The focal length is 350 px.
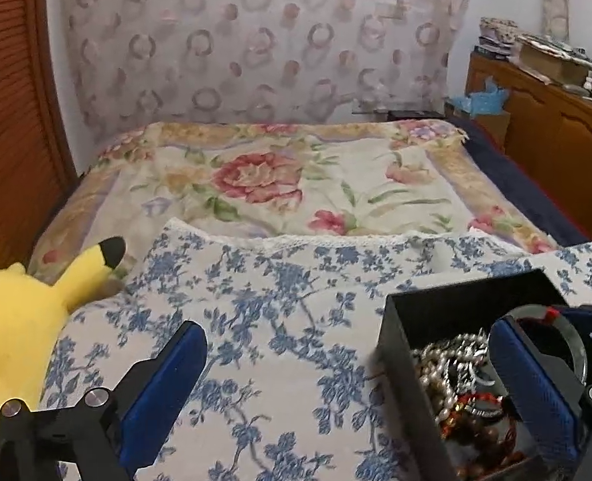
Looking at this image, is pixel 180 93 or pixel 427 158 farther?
pixel 180 93

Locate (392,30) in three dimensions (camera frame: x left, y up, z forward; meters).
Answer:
(-0.502, 1.168, 1.654)

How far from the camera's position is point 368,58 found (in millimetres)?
1759

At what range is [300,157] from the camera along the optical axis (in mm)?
1088

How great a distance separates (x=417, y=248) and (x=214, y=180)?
1.949 ft

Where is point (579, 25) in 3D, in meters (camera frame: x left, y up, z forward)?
(-1.542, 1.214, 1.204)

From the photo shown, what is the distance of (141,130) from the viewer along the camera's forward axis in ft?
3.744

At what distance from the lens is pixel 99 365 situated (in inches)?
9.23

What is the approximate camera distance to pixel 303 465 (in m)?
0.182

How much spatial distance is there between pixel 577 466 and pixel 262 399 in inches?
8.10

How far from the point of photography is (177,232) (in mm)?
724

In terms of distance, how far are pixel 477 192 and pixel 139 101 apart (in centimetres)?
176.3

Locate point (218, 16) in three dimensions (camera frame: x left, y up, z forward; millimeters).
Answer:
(441, 1135, 1528)

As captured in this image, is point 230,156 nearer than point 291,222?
No

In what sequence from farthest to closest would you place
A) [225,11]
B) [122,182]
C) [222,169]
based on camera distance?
[225,11] > [222,169] > [122,182]

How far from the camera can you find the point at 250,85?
178.9cm

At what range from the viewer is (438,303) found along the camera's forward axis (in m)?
0.219

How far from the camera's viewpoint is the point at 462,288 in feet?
0.708

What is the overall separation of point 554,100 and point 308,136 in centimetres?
117.7

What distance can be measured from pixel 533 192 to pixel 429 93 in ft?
4.072

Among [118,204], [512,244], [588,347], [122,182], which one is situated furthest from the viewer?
[122,182]

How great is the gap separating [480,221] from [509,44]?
56.94 inches

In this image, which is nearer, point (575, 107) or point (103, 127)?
point (575, 107)
